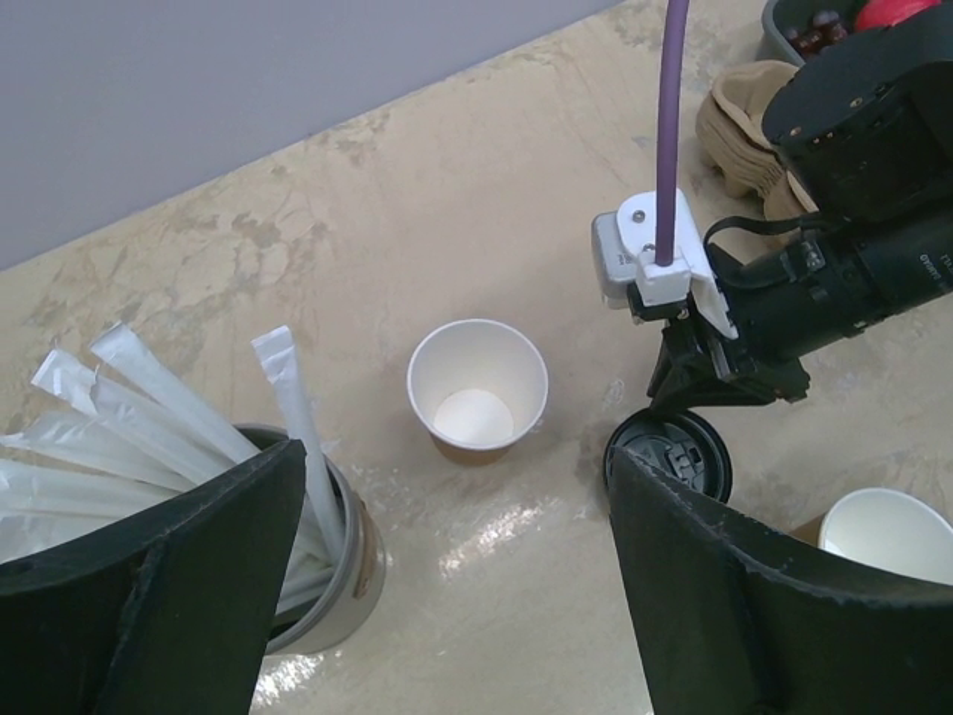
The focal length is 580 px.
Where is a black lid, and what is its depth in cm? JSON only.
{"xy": [676, 443], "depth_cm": 42.0}
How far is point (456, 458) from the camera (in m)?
0.404
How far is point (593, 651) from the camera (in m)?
0.383
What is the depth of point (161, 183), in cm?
50.8
